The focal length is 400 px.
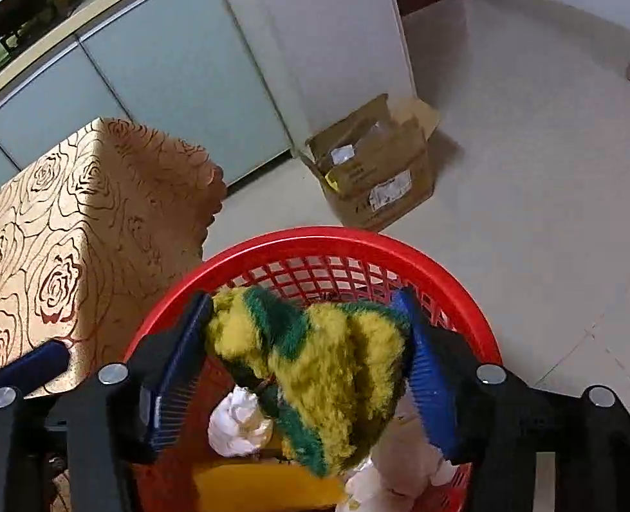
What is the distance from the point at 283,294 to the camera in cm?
26.8

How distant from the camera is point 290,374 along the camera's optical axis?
10.0 centimetres

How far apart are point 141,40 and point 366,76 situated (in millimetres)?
593

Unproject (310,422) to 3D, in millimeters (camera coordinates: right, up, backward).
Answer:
(-1, -46, -102)

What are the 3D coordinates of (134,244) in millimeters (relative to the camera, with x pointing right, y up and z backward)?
(-185, 8, -380)

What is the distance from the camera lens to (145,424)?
0.071m

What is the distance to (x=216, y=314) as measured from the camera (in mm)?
112

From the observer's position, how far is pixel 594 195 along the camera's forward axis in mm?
890

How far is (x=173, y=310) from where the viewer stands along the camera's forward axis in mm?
234

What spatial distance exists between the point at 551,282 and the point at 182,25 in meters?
1.123

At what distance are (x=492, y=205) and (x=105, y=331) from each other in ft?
3.234

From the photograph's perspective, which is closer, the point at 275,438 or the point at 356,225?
the point at 275,438

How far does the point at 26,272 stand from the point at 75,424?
327mm

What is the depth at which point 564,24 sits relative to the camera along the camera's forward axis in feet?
4.377

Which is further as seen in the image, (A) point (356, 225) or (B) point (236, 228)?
(B) point (236, 228)

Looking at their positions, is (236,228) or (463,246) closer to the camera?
(463,246)

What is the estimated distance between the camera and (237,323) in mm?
107
